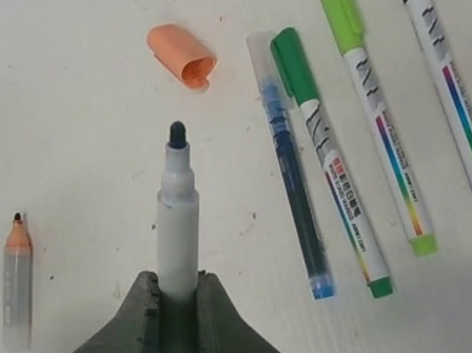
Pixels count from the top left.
the orange cap at column 176, row 47 physical width - 2.3 centimeters
the orange cap at column 176, row 47 len - 4.2 centimeters
